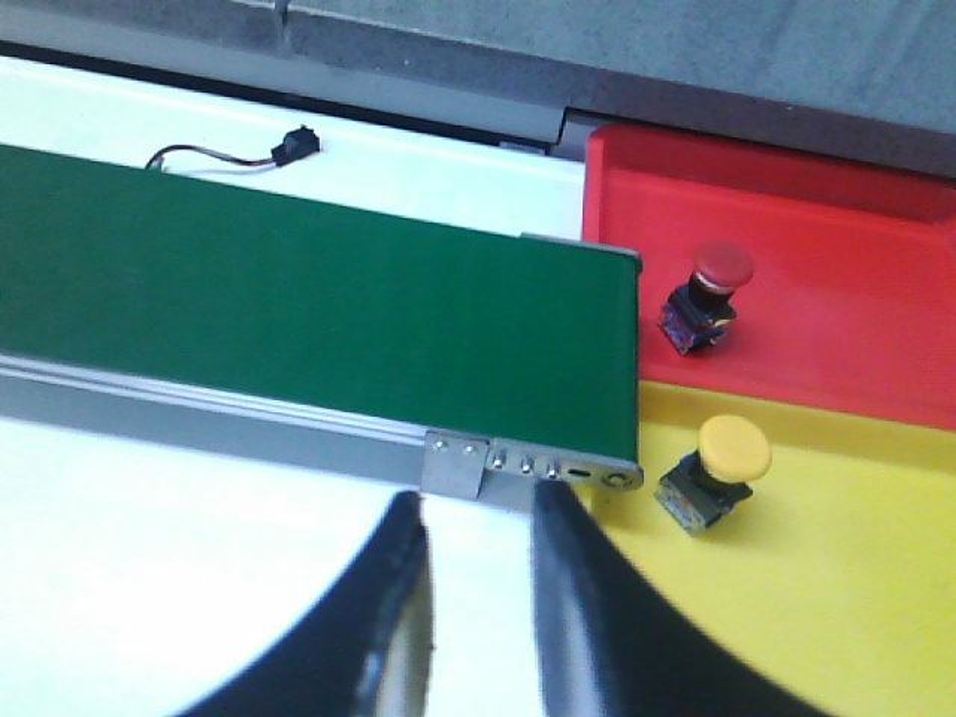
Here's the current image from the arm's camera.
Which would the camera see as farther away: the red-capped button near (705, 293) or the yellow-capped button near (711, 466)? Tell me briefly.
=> The more distant is the red-capped button.
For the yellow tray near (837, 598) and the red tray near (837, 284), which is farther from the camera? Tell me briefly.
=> Farther: the red tray
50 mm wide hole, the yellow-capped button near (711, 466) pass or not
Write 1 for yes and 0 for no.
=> 1
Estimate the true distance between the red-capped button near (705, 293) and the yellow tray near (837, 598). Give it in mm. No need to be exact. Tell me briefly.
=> Roughly 189 mm in a straight line.
